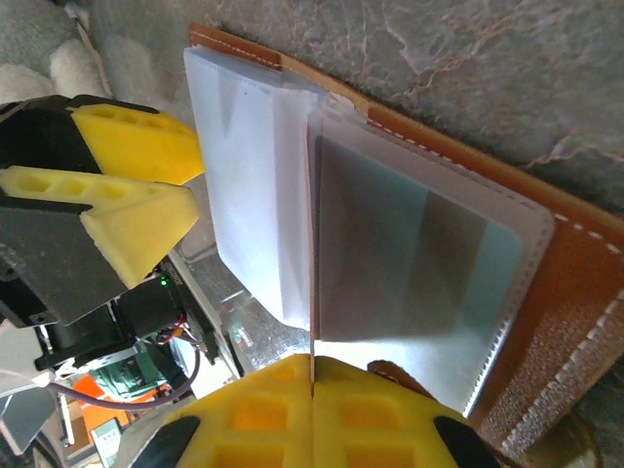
Q1. Is the spot at 349,34 farther from the camera than the spot at 36,269, or is it the other way around?
A1. The spot at 36,269

Q2. The spot at 464,389 and the spot at 337,345: how much farther off is the second one?
A2. 1.6 inches

Q3. What's the camera depth reading for the spot at 172,142?
A3. 7.1 inches

Q4. How much distance separates the camera from the spot at 442,142?
A4. 2.9 inches

Q5. I'd like the distance from the camera to the spot at 269,386.
A5. 2.9 inches

Q6. Please compute the straight-line distance between the spot at 442,142 and the spot at 172,142.
A6. 5.7 inches

Q7. Estimate the true distance between the spot at 36,269 and the spot at 349,34.
A7. 5.0 inches

Q8. How much is the distance from the spot at 269,386 to the spot at 337,345?
A8. 2.2 inches

